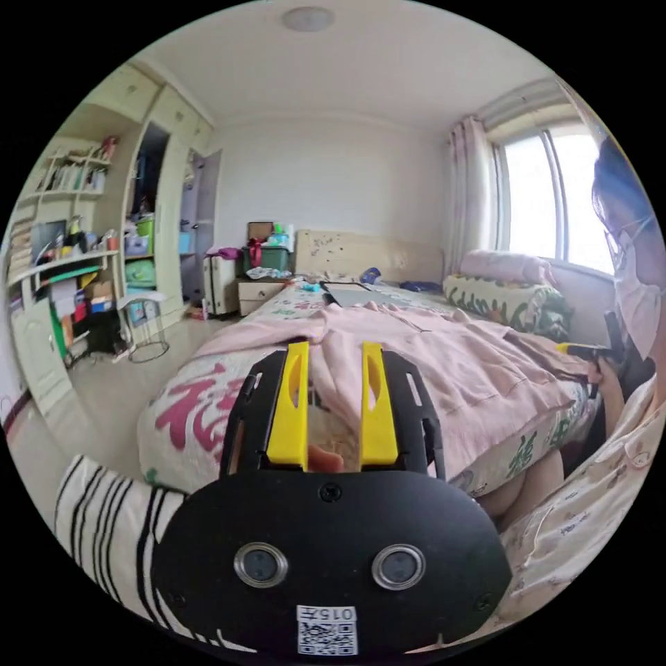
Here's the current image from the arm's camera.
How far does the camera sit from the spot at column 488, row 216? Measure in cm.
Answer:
205.4 cm or so.
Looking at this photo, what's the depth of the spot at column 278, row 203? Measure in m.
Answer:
It's about 2.803 m away.
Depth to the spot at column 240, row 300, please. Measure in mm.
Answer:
Close to 2603 mm.
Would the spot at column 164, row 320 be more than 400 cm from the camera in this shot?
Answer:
No
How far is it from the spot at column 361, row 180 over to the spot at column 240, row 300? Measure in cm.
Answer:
Roughly 291.1 cm.
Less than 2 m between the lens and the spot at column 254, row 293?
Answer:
No
